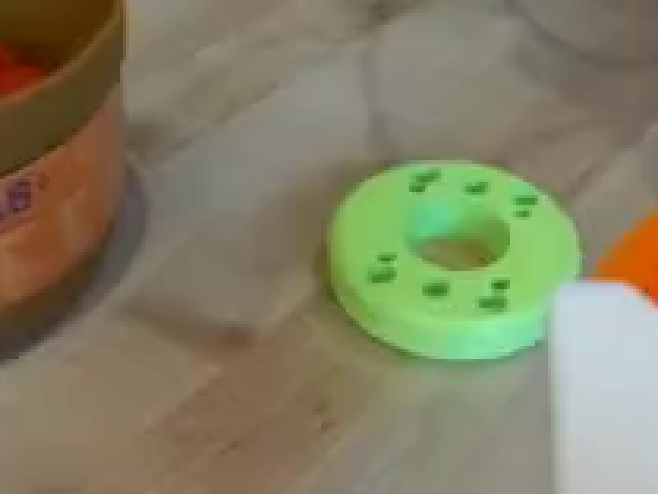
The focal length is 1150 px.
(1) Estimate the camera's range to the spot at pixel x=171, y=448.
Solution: 356 millimeters
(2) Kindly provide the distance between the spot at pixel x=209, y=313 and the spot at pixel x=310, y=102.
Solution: 132 millimeters
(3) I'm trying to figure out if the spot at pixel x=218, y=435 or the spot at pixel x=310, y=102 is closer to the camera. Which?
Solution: the spot at pixel x=218, y=435
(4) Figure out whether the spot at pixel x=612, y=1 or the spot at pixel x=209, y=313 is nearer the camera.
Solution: the spot at pixel x=209, y=313
